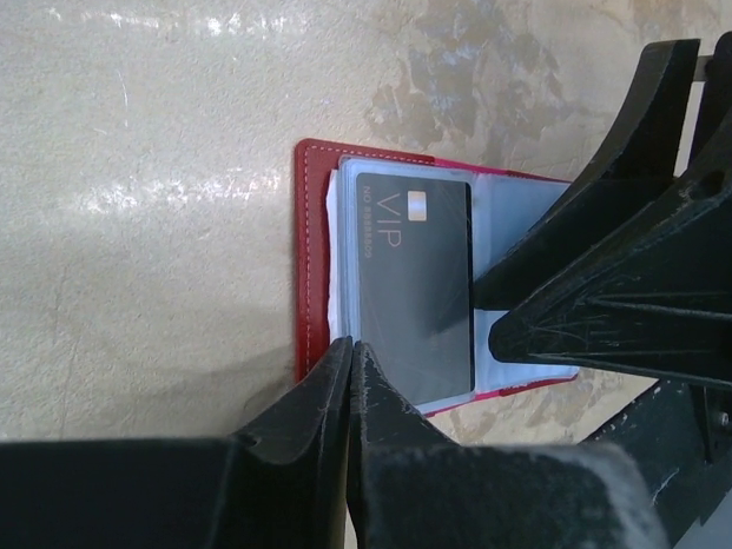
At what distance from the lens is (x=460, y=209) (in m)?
0.188

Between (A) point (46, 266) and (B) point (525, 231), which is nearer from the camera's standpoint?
(A) point (46, 266)

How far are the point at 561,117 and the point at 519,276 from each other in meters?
0.105

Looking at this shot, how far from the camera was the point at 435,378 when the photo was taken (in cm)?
18.2

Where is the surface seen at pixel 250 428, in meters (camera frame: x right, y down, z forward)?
(-0.020, 0.027, 0.080)

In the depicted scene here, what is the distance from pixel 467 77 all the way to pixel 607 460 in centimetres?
19.5

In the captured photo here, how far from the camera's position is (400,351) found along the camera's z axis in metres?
0.173

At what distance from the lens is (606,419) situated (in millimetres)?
268

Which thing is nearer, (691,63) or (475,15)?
(691,63)

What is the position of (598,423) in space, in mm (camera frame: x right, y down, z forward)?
(136, 87, 264)

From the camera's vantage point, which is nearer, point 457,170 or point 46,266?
point 46,266

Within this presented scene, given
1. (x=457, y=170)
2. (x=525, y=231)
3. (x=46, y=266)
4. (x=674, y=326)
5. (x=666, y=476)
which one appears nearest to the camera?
(x=46, y=266)

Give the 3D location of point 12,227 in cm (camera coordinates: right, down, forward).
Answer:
(-8.8, -1.2, 11.5)

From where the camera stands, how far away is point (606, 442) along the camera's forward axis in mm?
264

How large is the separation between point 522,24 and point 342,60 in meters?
0.108

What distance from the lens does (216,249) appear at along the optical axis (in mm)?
142

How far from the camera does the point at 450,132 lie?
194 millimetres

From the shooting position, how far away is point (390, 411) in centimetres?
8.8

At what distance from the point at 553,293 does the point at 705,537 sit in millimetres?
331

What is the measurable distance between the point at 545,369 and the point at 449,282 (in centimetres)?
7.5

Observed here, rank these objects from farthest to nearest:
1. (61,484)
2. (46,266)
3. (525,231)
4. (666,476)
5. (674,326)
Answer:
(666,476) → (525,231) → (674,326) → (46,266) → (61,484)

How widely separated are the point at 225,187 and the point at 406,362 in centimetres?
9.0

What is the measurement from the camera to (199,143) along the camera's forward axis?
0.455 ft
